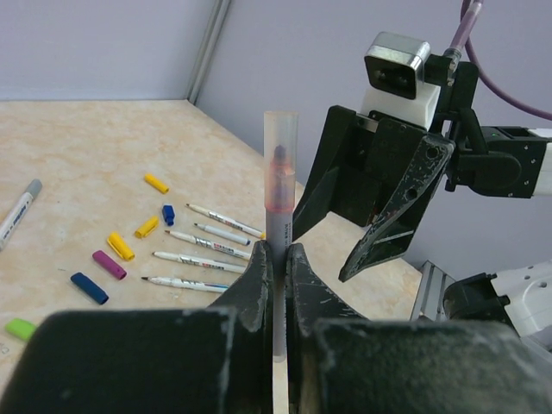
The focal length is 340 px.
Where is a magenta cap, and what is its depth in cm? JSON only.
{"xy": [104, 260], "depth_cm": 36.9}
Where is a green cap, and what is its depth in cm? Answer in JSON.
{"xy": [20, 328], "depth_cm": 28.1}
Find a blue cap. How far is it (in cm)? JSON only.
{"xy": [79, 279], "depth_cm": 33.8}
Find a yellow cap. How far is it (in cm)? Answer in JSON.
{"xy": [116, 241], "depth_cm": 39.8}
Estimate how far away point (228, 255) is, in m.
0.481
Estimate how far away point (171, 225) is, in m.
0.473
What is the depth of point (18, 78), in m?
0.556
